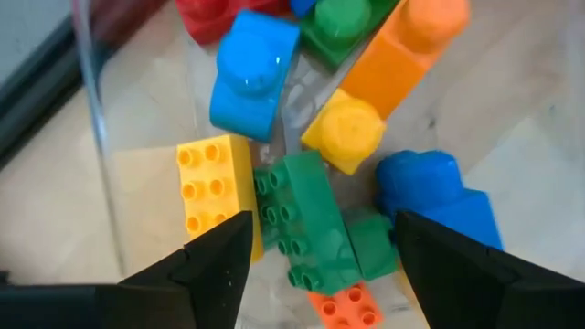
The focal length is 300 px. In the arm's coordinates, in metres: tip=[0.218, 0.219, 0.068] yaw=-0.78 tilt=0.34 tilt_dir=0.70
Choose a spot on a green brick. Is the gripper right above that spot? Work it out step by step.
Green brick: at (302, 219)
Spot straight below the gripper: (314, 208)
Offset right in the picture ≈ -0.006 m
Offset up in the picture ≈ -0.006 m
Picture right, in the arm's axes = (cos(yaw), sin(yaw)) = (cos(-0.78), sin(-0.78)) = (0.711, -0.703)
Picture up, in the arm's axes = (-sin(yaw), cos(yaw)) = (0.703, 0.711)
Move = offset right × picture right + offset up × picture up = -0.006 × (0.711, -0.703) + (-0.006) × (0.703, 0.711) = (-0.008, 0.000) m
Goal = tip + move = (0.218, 0.219) + (-0.008, 0.000) = (0.210, 0.219) m
Distance to move = √((-0.008)² + 0.000²) = 0.008 m
Lined up (within 0.02 m)? 0.008 < 0.02, so yes
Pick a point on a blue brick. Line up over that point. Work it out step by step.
Blue brick: at (249, 70)
Spot straight below the gripper: (314, 208)
Offset right in the picture ≈ -0.029 m
Offset up in the picture ≈ 0.061 m
Picture right, in the arm's axes = (cos(yaw), sin(yaw)) = (cos(-0.78), sin(-0.78)) = (0.711, -0.703)
Picture up, in the arm's axes = (-sin(yaw), cos(yaw)) = (0.703, 0.711)
Move = offset right × picture right + offset up × picture up = -0.029 × (0.711, -0.703) + 0.061 × (0.703, 0.711) = (0.022, 0.064) m
Goal = tip + move = (0.218, 0.219) + (0.022, 0.064) = (0.240, 0.283) m
Distance to move = √(0.022² + 0.064²) = 0.068 m
Already lined up (within 0.02 m)? 0.068 ≥ 0.02, so no
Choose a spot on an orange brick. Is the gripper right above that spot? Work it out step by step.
Orange brick: at (416, 41)
Spot straight below the gripper: (314, 208)
Offset right in the picture ≈ 0.046 m
Offset up in the picture ≈ 0.076 m
Picture right, in the arm's axes = (cos(yaw), sin(yaw)) = (cos(-0.78), sin(-0.78)) = (0.711, -0.703)
Picture up, in the arm's axes = (-sin(yaw), cos(yaw)) = (0.703, 0.711)
Move = offset right × picture right + offset up × picture up = 0.046 × (0.711, -0.703) + 0.076 × (0.703, 0.711) = (0.086, 0.022) m
Goal = tip + move = (0.218, 0.219) + (0.086, 0.022) = (0.304, 0.241) m
Distance to move = √(0.086² + 0.022²) = 0.089 m
Lined up (within 0.02 m)? 0.089 ≥ 0.02, so no
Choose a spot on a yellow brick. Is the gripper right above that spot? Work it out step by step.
Yellow brick: at (206, 186)
Spot straight below the gripper: (314, 208)
Offset right in the picture ≈ -0.052 m
Offset up in the picture ≈ 0.009 m
Picture right, in the arm's axes = (cos(yaw), sin(yaw)) = (cos(-0.78), sin(-0.78)) = (0.711, -0.703)
Picture up, in the arm's axes = (-sin(yaw), cos(yaw)) = (0.703, 0.711)
Move = offset right × picture right + offset up × picture up = -0.052 × (0.711, -0.703) + 0.009 × (0.703, 0.711) = (-0.031, 0.043) m
Goal = tip + move = (0.218, 0.219) + (-0.031, 0.043) = (0.187, 0.262) m
Distance to move = √((-0.031)² + 0.043²) = 0.053 m
Lined up (within 0.02 m)? 0.053 ≥ 0.02, so no
